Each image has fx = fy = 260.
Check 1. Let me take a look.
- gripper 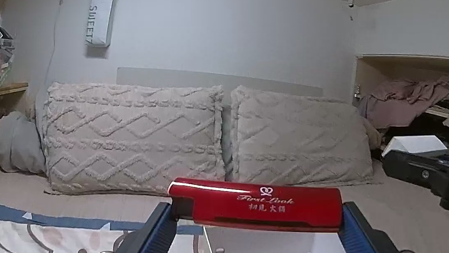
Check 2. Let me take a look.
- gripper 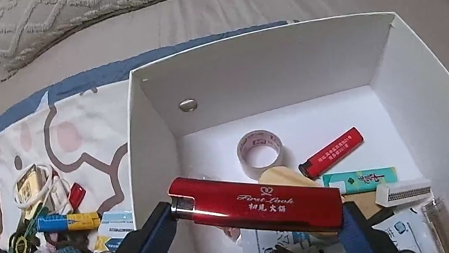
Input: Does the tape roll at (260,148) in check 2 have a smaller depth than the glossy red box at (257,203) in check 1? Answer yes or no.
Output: no
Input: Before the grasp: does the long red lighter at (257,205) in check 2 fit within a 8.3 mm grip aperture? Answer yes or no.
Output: no
